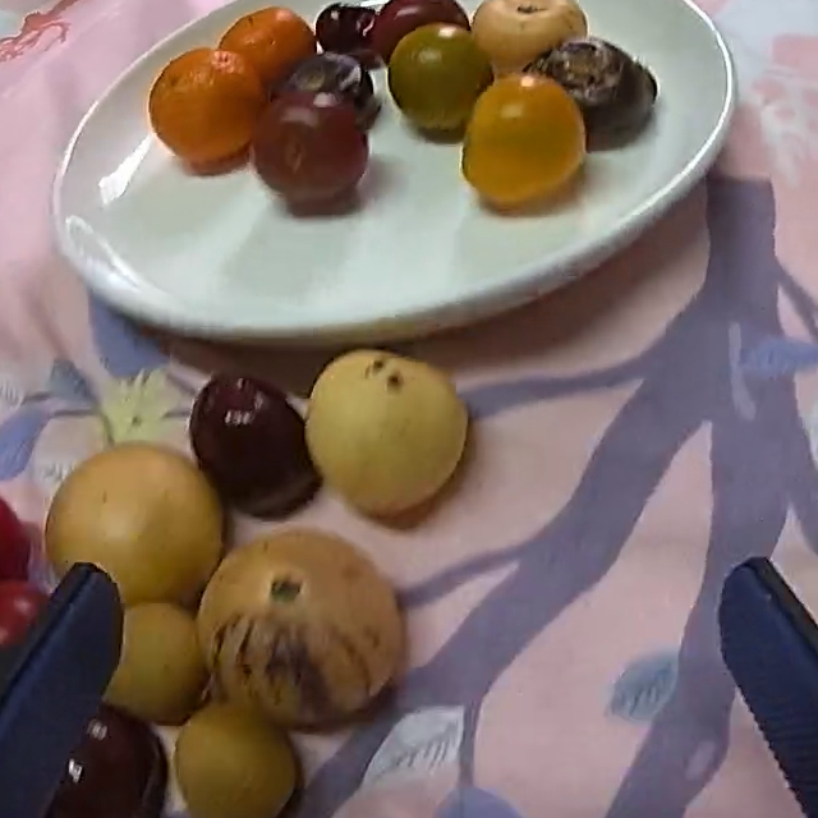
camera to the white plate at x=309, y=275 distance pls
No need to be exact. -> ~25 centimetres
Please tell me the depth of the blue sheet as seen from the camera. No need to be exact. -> This image doesn't seem to have a blue sheet in it.
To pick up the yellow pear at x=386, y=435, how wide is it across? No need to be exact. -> ~4 centimetres
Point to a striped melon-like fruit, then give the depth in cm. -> x=303, y=626, 14 centimetres
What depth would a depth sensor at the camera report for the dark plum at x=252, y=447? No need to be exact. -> ~19 centimetres
